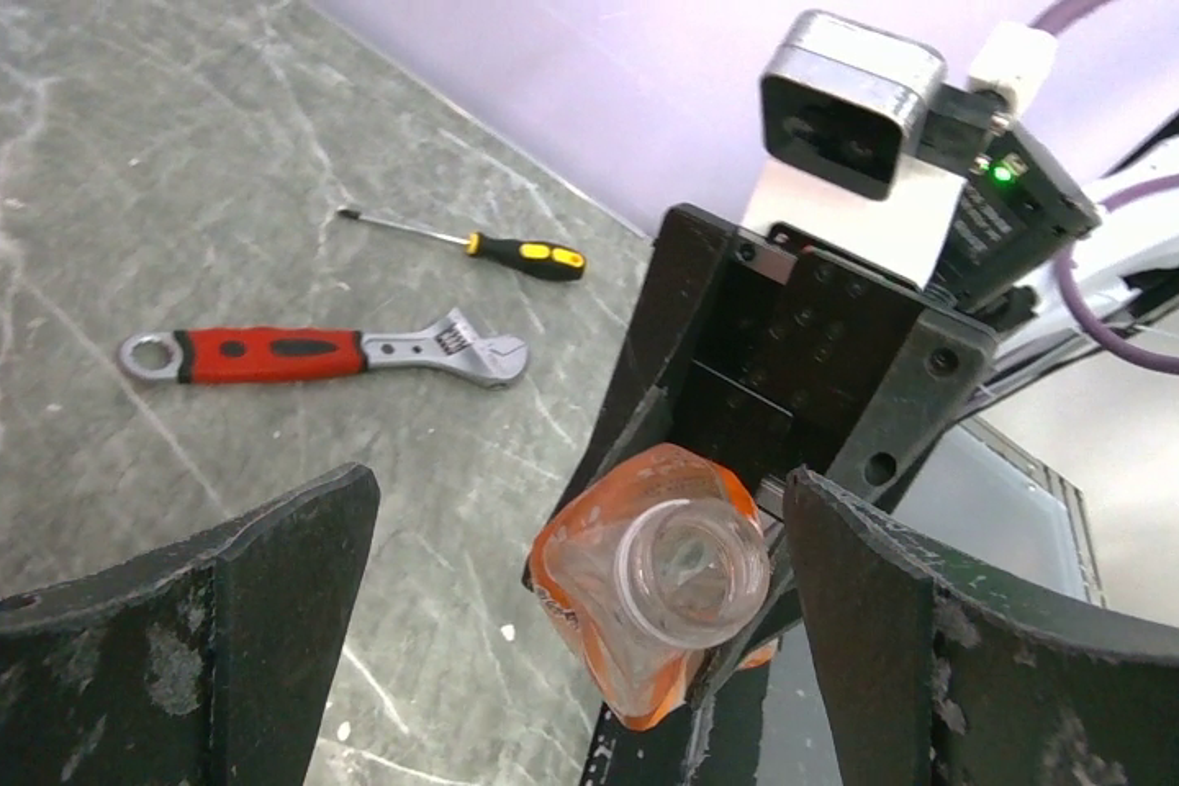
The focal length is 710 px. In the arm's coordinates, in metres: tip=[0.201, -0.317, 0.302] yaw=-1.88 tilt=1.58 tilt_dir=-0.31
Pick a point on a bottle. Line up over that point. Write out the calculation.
Bottle: at (649, 555)
Spot straight below the gripper: (312, 757)
Offset right in the image ~ 0.023 m
Offset up in the image ~ -0.009 m (measured in the arm's xy plane; from this camera angle, the point appears above the landing spot)
Image right, in the arm's axes = (cos(yaw), sin(yaw)) = (cos(-1.88), sin(-1.88)) = (-0.304, -0.953)
Image up, in the arm's axes = (-sin(yaw), cos(yaw)) = (0.953, -0.304)
Move = offset right * image right + offset up * image up = 0.023 * (-0.304, -0.953) + (-0.009) * (0.953, -0.304) = (-0.016, -0.019) m
Target = tip + move = (0.201, -0.317) + (-0.016, -0.019) = (0.185, -0.336) m
Distance to move = sqrt((-0.016)**2 + (-0.019)**2) = 0.025 m
Lined up already (within 0.02 m)? 0.025 >= 0.02, so no
